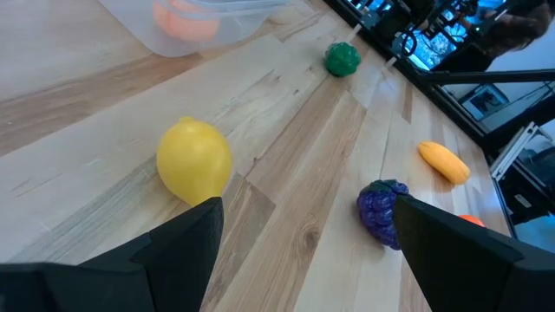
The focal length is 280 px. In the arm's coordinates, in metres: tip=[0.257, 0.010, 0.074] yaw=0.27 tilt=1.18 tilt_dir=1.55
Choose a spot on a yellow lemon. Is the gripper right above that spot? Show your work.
Yellow lemon: at (193, 154)
Where the gripper would land: (214, 274)
Error right in the image ≈ -0.037 m
Error up in the image ≈ 0.045 m
Image right, in the arm's axes = (cos(yaw), sin(yaw)) = (cos(0.27), sin(0.27)) = (0.964, 0.267)
Image up, in the arm's axes = (-sin(yaw), cos(yaw)) = (-0.267, 0.964)
Move = error right × image right + error up × image up = -0.037 × (0.964, 0.267) + 0.045 × (-0.267, 0.964) = (-0.048, 0.034) m
Target = tip + move = (0.257, 0.010) + (-0.048, 0.034) = (0.209, 0.044) m
Length of the move = √((-0.048)² + 0.034²) = 0.059 m
Lined up (within 0.02 m)? 0.059 ≥ 0.02, so no
